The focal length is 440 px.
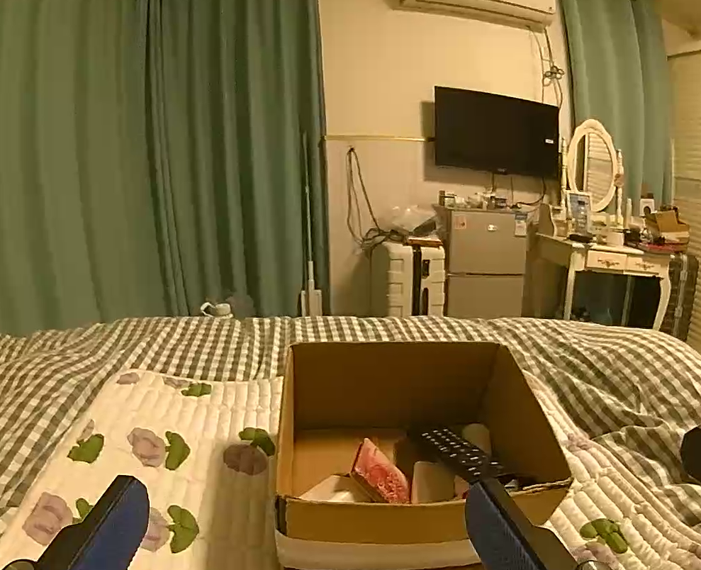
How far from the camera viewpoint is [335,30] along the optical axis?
2.097 meters

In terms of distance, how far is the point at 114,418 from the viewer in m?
0.362

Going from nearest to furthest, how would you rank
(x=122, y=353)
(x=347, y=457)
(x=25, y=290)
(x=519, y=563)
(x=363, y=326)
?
1. (x=519, y=563)
2. (x=347, y=457)
3. (x=122, y=353)
4. (x=363, y=326)
5. (x=25, y=290)

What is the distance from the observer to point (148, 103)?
2043 mm

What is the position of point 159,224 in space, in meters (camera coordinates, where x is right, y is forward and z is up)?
(-1.006, 2.177, 0.354)

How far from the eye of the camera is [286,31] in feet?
6.837

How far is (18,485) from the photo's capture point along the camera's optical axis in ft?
0.744

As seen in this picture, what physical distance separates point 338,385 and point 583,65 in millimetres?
2632

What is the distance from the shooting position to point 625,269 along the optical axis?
194.7 centimetres

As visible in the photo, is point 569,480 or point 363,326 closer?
point 569,480

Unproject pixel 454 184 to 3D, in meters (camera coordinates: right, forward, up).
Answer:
(0.557, 2.256, 0.546)

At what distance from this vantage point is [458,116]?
2137 mm

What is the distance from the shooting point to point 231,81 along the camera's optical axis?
2126 millimetres

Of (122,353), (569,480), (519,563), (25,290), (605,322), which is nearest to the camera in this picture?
(519,563)

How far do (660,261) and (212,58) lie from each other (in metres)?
2.638

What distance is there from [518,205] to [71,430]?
7.783ft

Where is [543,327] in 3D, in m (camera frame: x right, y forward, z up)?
(0.331, 0.694, -0.061)

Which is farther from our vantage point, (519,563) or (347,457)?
(347,457)

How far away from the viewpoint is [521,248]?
199.8cm

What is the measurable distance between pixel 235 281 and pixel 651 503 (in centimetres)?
224.8

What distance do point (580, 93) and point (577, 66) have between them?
0.594 ft

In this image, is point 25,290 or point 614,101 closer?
point 25,290

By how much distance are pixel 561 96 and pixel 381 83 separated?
1063 mm
